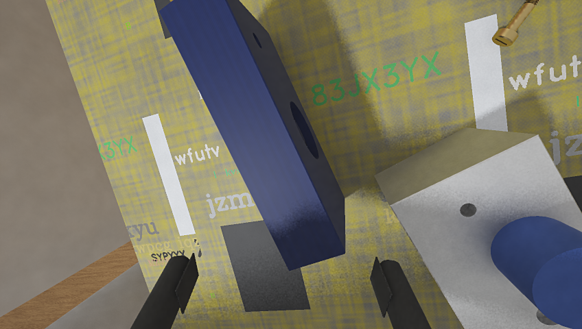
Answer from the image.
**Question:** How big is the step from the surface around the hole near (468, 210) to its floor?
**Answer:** 0.006 meters

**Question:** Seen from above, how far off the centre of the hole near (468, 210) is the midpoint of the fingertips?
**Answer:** 0.077 meters

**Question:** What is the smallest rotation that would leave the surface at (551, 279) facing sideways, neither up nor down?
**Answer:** 90 deg

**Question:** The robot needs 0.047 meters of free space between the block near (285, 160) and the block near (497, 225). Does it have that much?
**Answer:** no

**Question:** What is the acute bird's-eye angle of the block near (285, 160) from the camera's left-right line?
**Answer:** 64 deg

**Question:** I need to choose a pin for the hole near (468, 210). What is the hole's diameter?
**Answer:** 0.006 meters

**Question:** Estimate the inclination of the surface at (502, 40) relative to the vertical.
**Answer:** 0 deg

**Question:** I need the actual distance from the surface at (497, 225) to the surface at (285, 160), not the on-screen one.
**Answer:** 0.087 meters

